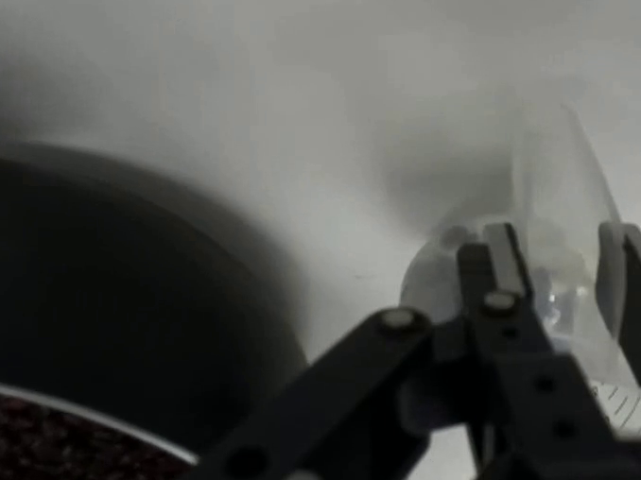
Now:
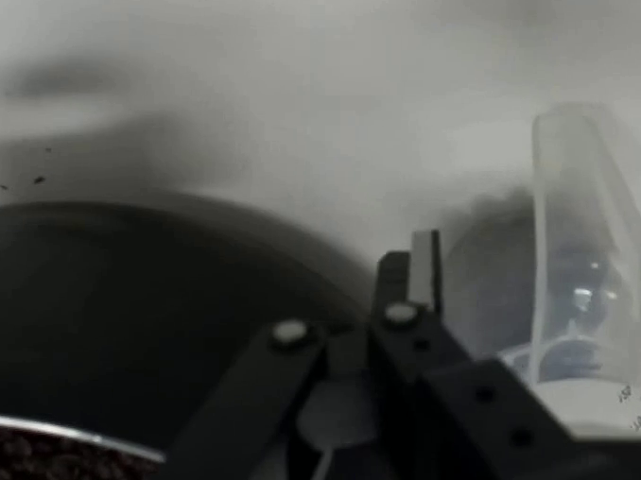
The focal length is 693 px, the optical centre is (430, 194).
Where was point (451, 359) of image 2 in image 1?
on the gripper
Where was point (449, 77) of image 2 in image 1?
[302, 19]
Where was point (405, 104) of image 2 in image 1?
[259, 48]
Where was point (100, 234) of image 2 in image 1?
out of view
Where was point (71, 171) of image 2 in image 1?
out of view
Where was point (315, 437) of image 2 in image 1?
on the gripper
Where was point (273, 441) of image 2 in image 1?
on the gripper
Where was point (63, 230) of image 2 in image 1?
out of view
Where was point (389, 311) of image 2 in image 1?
on the gripper
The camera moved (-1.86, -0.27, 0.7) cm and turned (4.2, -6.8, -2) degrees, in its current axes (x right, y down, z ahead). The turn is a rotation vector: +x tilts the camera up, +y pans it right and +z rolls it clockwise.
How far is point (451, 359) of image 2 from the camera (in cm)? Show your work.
In image 1: it moves with the camera, so can't triangulate
Depth: about 11.0 cm
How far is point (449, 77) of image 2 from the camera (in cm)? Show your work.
In image 1: (302, 19)
Lens distortion: small
Without the rotation = (302, 19) rotated by (-4.2, 6.8, 2) degrees = (392, 71)
Parallax in x = 392 - 449 = -57 px
Pixels from centre = 392 - 430 = -38 px
Depth = (focal length * move right - pixels from centre * move ahead) / parallax = (693 * (-1.86) - (-38) * 0.7) / (-57) = (-1288.98 - (-26.6)) / (-57) = -1262.38 / (-57) = 22.1 cm
